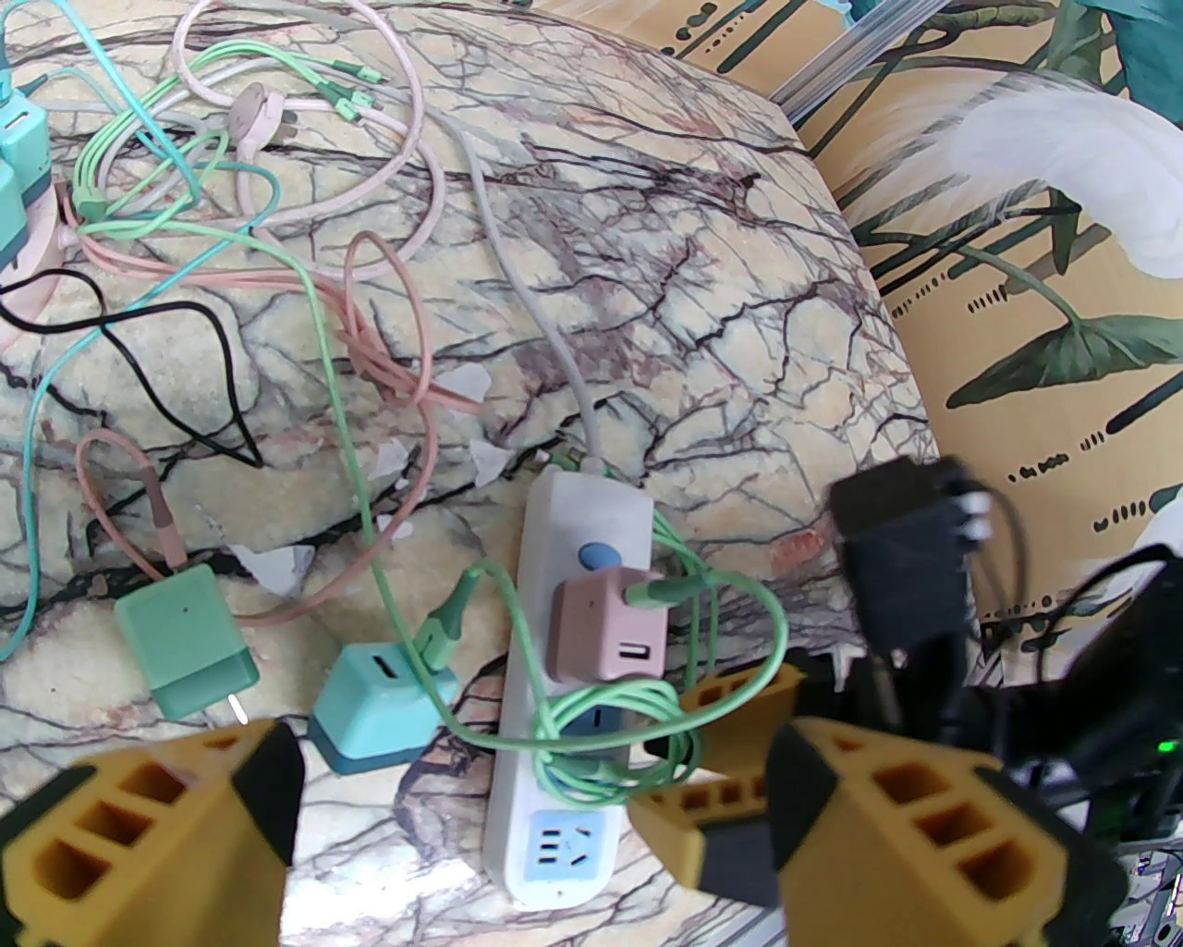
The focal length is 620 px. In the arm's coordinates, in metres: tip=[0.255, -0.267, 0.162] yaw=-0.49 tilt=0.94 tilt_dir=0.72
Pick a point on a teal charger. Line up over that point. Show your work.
Teal charger: pixel (384, 707)
Going straight down, the gripper lands at: (362, 712)
Offset right in the picture ≈ 0.007 m
Offset up in the picture ≈ 0.002 m
Picture right, in the arm's axes = (cos(yaw), sin(yaw)) = (cos(-0.49), sin(-0.49)) = (0.882, -0.471)
Picture up, in the arm's axes = (-sin(yaw), cos(yaw)) = (0.471, 0.882)
Move = offset right × picture right + offset up × picture up = 0.007 × (0.882, -0.471) + 0.002 × (0.471, 0.882) = (0.007, -0.002) m
Target = tip + move = (0.255, -0.267) + (0.007, -0.002) = (0.262, -0.269) m
Length of the move = √(0.007² + (-0.002)²) = 0.007 m
Lined up already (within 0.02 m)? 0.007 < 0.02, so yes
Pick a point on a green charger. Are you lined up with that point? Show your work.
Green charger: pixel (185, 638)
Going straight down, the gripper lands at: (362, 712)
Offset right in the picture ≈ -0.058 m
Offset up in the picture ≈ 0.018 m
Picture right, in the arm's axes = (cos(yaw), sin(yaw)) = (cos(-0.49), sin(-0.49)) = (0.882, -0.471)
Picture up, in the arm's axes = (-sin(yaw), cos(yaw)) = (0.471, 0.882)
Move = offset right × picture right + offset up × picture up = -0.058 × (0.882, -0.471) + 0.018 × (0.471, 0.882) = (-0.043, 0.043) m
Target = tip + move = (0.255, -0.267) + (-0.043, 0.043) = (0.212, -0.224) m
Length of the move = √((-0.043)² + 0.043²) = 0.061 m
Lined up (within 0.02 m)? 0.061 ≥ 0.02, so no
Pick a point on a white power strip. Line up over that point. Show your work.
White power strip: pixel (527, 777)
Going straight down, the gripper lands at: (362, 712)
Offset right in the picture ≈ 0.070 m
Offset up in the picture ≈ -0.026 m
Picture right, in the arm's axes = (cos(yaw), sin(yaw)) = (cos(-0.49), sin(-0.49)) = (0.882, -0.471)
Picture up, in the arm's axes = (-sin(yaw), cos(yaw)) = (0.471, 0.882)
Move = offset right × picture right + offset up × picture up = 0.070 × (0.882, -0.471) + (-0.026) × (0.471, 0.882) = (0.049, -0.056) m
Target = tip + move = (0.255, -0.267) + (0.049, -0.056) = (0.304, -0.323) m
Length of the move = √(0.049² + (-0.056)²) = 0.074 m
Lined up already (within 0.02 m)? 0.074 ≥ 0.02, so no
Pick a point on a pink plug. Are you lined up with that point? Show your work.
Pink plug: pixel (605, 624)
Going straight down, the gripper lands at: (362, 712)
Offset right in the picture ≈ 0.073 m
Offset up in the picture ≈ 0.030 m
Picture right, in the arm's axes = (cos(yaw), sin(yaw)) = (cos(-0.49), sin(-0.49)) = (0.882, -0.471)
Picture up, in the arm's axes = (-sin(yaw), cos(yaw)) = (0.471, 0.882)
Move = offset right × picture right + offset up × picture up = 0.073 × (0.882, -0.471) + 0.030 × (0.471, 0.882) = (0.079, -0.008) m
Target = tip + move = (0.255, -0.267) + (0.079, -0.008) = (0.334, -0.275) m
Length of the move = √(0.079² + (-0.008)²) = 0.079 m
Lined up (within 0.02 m)? 0.079 ≥ 0.02, so no
